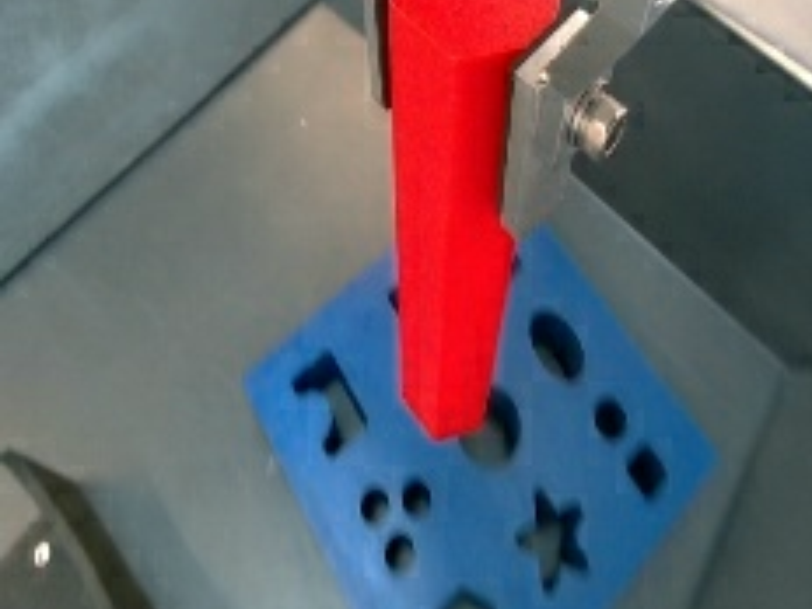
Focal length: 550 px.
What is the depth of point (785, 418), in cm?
41.0
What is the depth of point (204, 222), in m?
0.473
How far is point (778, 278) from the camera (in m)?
0.415
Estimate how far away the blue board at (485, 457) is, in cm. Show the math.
Physical size ≈ 22.5 cm
Endpoints: (337, 569), (630, 348)
Apparent size = sqrt((630 - 337)^2 + (569 - 348)^2) = 367 px
Depth = focal length * physical size / apparent size = 550 * 22.5 / 367 = 33.7 cm
